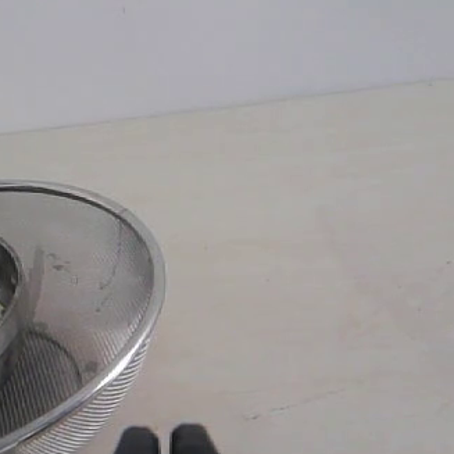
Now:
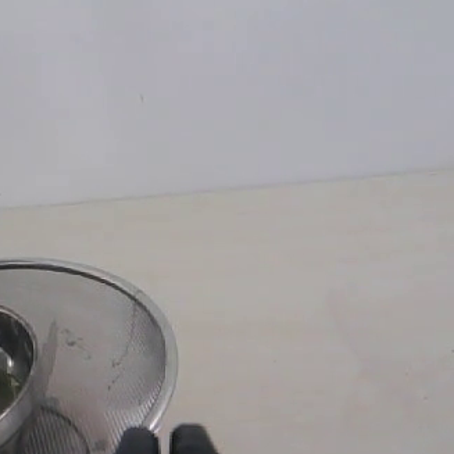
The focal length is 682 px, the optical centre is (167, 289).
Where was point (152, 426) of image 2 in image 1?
[139, 342]
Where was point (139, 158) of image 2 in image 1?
[124, 78]
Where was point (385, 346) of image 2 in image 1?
[379, 260]
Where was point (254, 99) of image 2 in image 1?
[242, 9]
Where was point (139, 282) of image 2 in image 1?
[127, 205]
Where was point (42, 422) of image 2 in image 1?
[31, 346]
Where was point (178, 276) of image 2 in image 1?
[167, 199]
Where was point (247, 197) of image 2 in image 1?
[237, 116]
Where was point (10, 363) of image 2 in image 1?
out of view
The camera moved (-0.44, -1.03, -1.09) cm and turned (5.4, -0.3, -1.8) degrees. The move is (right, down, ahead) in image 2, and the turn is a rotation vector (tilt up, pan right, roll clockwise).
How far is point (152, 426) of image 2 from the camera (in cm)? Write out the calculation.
Same point in image 1: (139, 342)
Lens distortion: small
Without the rotation = (139, 342) rotated by (-5.4, 0.3, 1.8) degrees = (140, 406)
Parallax in y = 406 - 426 = -20 px
Pixels from centre = 406 - 289 = 117 px
Depth = (focal length * move down - pixels from centre * move ahead) / parallax = (682 * (-1.03) - 117 * (-1.09)) / (-20) = (-702.46 - (-127.53)) / (-20) = -574.93 / (-20) = 28.7 cm
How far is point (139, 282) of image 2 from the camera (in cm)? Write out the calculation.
Same point in image 1: (127, 205)
Lens distortion: small
Without the rotation = (127, 205) rotated by (-5.4, 0.3, 1.8) degrees = (132, 269)
Parallax in y = 269 - 282 = -13 px
Pixels from centre = 269 - 289 = -20 px
Depth = (focal length * move down - pixels from centre * move ahead) / parallax = (682 * (-1.03) - (-20) * (-1.09)) / (-13) = (-702.46 - 21.8) / (-13) = -724.26 / (-13) = 55.7 cm
